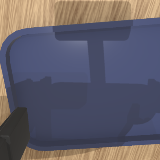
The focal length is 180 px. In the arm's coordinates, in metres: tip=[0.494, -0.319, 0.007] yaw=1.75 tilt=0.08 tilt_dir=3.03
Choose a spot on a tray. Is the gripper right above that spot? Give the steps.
Tray: at (106, 81)
Where the gripper would land: (96, 84)
Error right in the image ≈ 0.009 m
Error up in the image ≈ 0.003 m
Image right, in the arm's axes = (cos(yaw), sin(yaw)) = (cos(1.75), sin(1.75)) = (-0.178, 0.984)
Image up, in the arm's axes = (-sin(yaw), cos(yaw)) = (-0.984, -0.178)
Move = error right × image right + error up × image up = 0.009 × (-0.178, 0.984) + 0.003 × (-0.984, -0.178) = (-0.005, 0.008) m
New position = tip + move = (0.494, -0.319) + (-0.005, 0.008) = (0.489, -0.311) m
Distance to move = √((-0.005)² + 0.008²) = 0.009 m
Lined up (within 0.02 m)? 0.009 < 0.02, so yes
